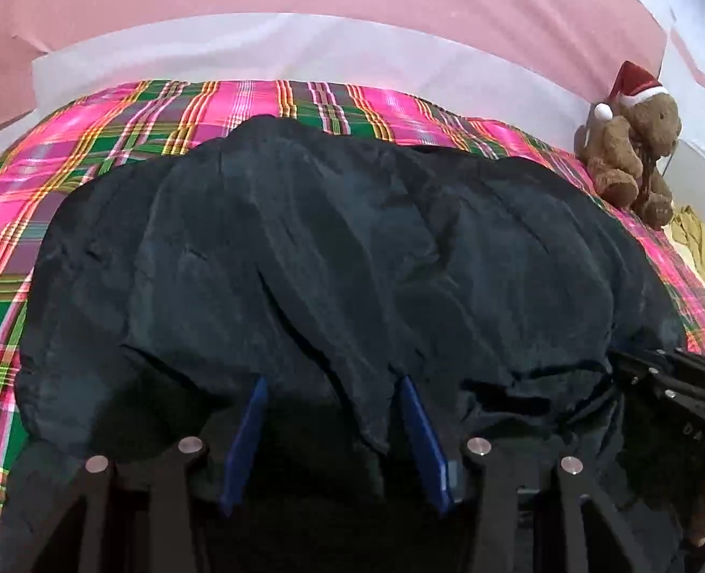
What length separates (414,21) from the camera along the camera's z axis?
49.8 centimetres

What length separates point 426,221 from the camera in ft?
0.496

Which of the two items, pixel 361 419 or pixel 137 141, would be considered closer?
pixel 361 419

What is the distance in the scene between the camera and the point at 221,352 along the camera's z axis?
109mm

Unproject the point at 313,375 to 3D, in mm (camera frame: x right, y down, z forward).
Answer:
(-13, 31, 111)

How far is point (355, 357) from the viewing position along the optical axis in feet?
0.372

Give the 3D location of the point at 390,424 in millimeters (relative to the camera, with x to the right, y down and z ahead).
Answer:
(14, 48, 108)

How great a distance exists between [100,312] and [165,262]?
35mm

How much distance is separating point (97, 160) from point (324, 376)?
35.2 centimetres

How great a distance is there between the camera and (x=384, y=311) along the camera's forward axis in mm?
123

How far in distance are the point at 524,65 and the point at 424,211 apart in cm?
74.9

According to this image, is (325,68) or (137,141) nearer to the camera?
(137,141)

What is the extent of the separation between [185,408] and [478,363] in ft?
0.359

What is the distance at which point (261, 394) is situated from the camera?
0.099 meters

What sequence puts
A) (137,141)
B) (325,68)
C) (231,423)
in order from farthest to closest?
1. (325,68)
2. (137,141)
3. (231,423)

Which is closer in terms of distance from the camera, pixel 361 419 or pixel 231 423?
pixel 231 423

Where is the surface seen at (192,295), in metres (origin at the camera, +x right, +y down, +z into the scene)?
(-0.060, 0.003, 0.114)

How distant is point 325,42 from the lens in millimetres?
511

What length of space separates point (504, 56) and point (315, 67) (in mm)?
432

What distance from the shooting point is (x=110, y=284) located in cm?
10.8

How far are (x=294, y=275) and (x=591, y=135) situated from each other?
1.002 meters

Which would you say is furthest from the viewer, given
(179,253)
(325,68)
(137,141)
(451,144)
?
(325,68)

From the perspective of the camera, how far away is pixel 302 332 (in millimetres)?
113
